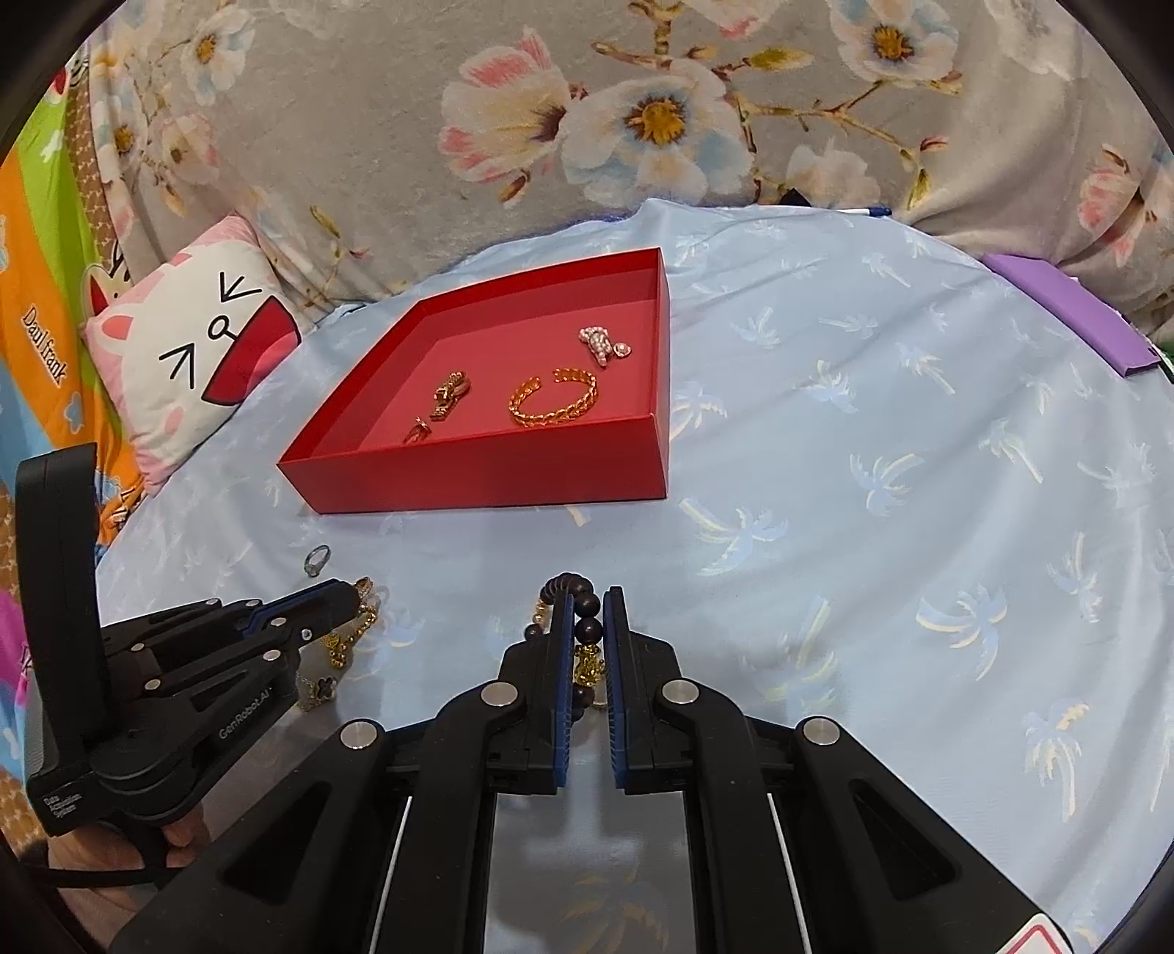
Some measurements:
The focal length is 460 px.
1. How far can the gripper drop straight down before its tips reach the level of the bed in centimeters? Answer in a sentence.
The tool tip's height over the bed is 4.4 centimeters.
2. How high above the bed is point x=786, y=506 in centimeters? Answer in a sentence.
Relative to the bed, the height of point x=786, y=506 is 0.0 centimeters.
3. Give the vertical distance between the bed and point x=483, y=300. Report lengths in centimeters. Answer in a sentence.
Point x=483, y=300 is 3.2 centimeters above the bed.
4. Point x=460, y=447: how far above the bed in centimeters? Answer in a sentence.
Measured up from the bed, point x=460, y=447 is at 4.3 centimeters.
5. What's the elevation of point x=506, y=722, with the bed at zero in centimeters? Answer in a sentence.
Point x=506, y=722 is 8.8 centimeters above the bed.
